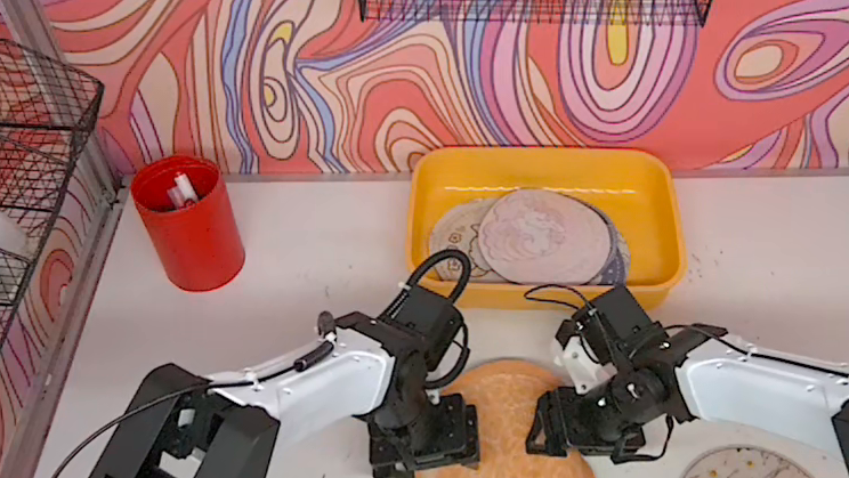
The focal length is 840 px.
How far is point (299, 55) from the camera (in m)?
1.114
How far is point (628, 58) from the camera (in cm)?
112.4
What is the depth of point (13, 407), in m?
1.024
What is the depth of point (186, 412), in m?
0.545
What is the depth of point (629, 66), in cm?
113.6
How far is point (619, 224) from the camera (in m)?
1.169
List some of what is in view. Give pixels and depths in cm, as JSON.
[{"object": "red cylindrical cup", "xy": [187, 205], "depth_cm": 101.7}]
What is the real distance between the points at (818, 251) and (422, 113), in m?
0.581
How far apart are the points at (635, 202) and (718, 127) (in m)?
0.166
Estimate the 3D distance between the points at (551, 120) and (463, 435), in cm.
53.8
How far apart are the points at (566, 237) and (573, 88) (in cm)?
21.0
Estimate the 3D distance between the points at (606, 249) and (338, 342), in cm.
53.6
